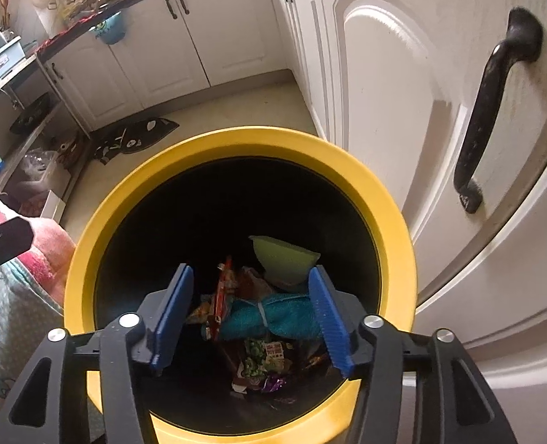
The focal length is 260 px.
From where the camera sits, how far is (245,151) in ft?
0.768

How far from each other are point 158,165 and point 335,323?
22.0cm

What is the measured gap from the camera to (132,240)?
0.231m

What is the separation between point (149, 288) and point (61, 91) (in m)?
1.533

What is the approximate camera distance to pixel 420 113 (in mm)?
171

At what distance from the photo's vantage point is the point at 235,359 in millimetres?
295

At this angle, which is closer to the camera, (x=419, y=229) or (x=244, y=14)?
(x=419, y=229)

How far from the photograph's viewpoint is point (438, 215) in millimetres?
181

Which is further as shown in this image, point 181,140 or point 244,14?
point 181,140

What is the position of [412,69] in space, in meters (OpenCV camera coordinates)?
(0.114, -0.117, 0.157)

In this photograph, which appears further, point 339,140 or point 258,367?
point 339,140

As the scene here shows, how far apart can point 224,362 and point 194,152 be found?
25.7cm

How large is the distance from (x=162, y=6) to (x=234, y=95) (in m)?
0.628

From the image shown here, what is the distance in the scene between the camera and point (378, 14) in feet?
0.542

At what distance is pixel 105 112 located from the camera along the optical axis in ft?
3.873

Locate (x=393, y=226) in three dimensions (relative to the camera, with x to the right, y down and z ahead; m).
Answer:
(0.078, 0.004, 0.155)

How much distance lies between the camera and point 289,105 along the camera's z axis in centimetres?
110.6
